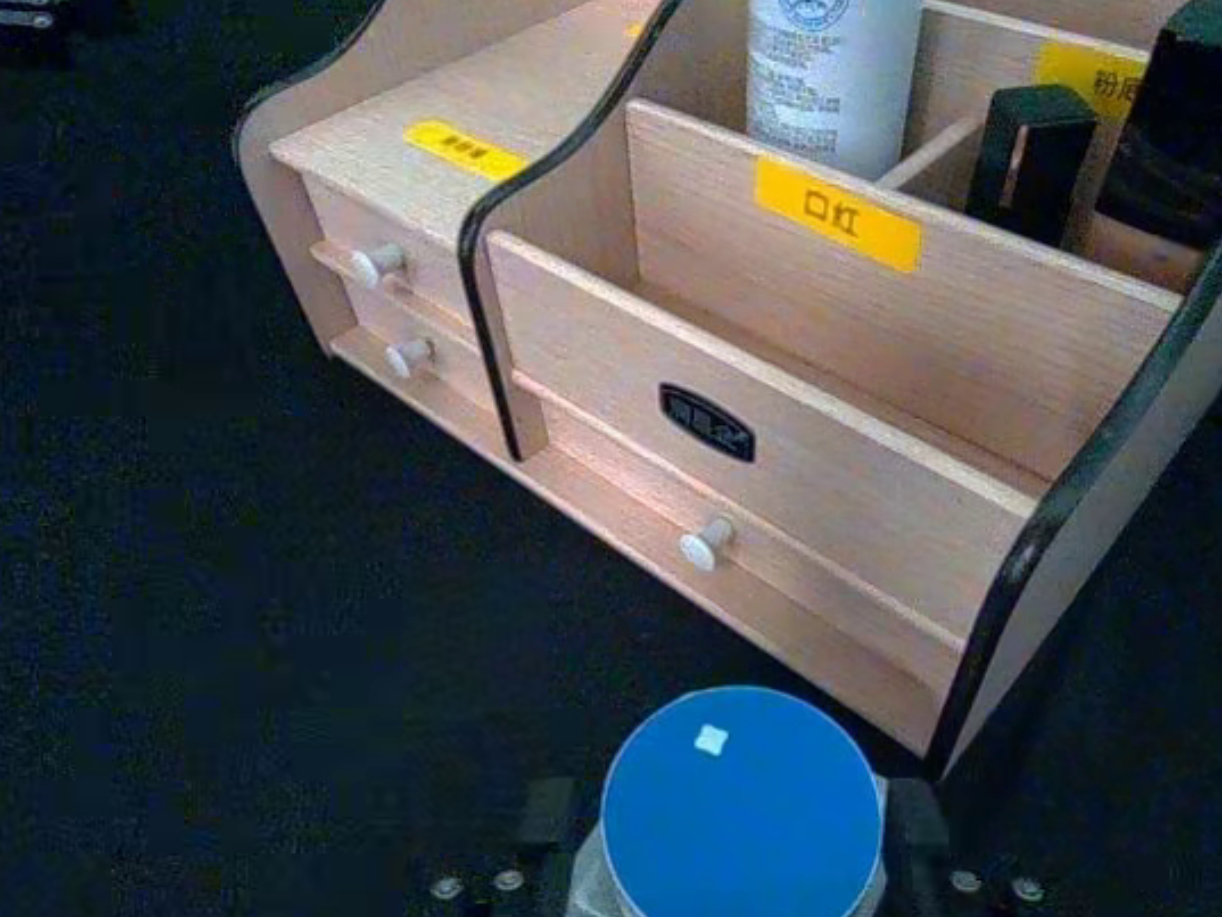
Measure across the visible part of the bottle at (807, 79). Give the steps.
Real span ≈ 4.2 cm
Edges: (749, 79), (911, 79)
Span in the image = 911 - 749 = 162 px
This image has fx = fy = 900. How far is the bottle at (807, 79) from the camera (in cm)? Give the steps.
Distance from the camera = focal length × real span / span in the image = 900 × 4.2 / 162 = 23.3 cm
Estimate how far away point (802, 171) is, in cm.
22.6
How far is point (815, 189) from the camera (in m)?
0.23
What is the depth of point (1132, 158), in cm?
19.1
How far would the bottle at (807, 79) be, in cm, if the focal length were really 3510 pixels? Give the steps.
Distance from the camera = focal length × real span / span in the image = 3510 × 4.2 / 162 = 91.0 cm
